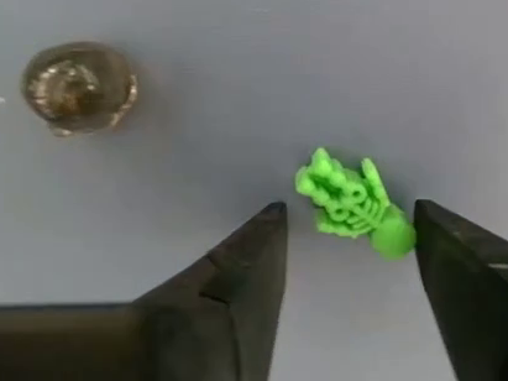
In the photo, the dark round trinket at pixel x=80, y=85 is found to the left of the gripper.
Aligning the fingers with the green skeleton trinket at pixel x=350, y=204, as seen in the wrist camera, takes a vertical move of 11 mm up.
